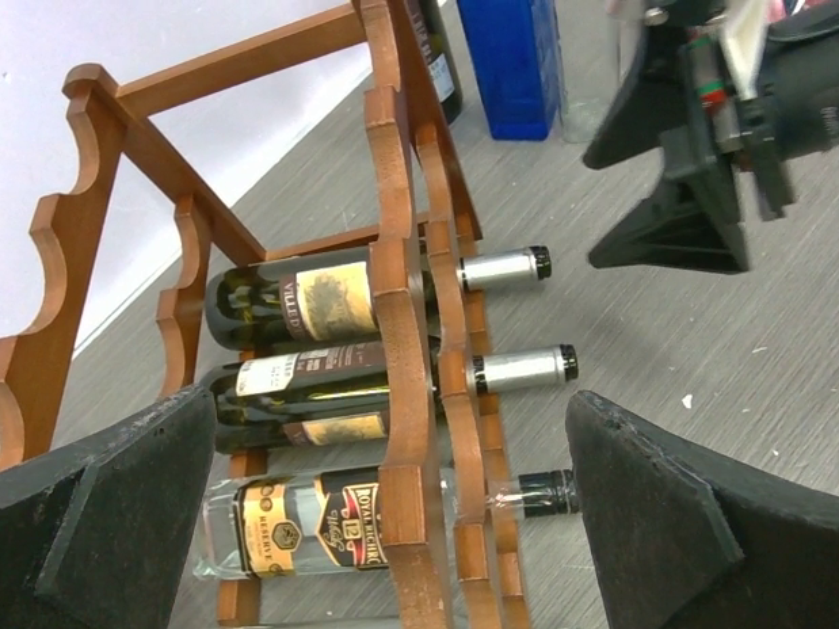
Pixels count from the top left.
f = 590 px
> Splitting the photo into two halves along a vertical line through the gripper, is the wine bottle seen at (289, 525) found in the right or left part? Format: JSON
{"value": "left"}
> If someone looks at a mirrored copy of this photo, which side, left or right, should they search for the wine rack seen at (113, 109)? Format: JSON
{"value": "right"}
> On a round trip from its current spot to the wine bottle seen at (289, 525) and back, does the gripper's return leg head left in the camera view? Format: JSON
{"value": "no"}
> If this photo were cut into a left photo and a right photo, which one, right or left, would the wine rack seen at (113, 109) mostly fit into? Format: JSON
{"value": "left"}
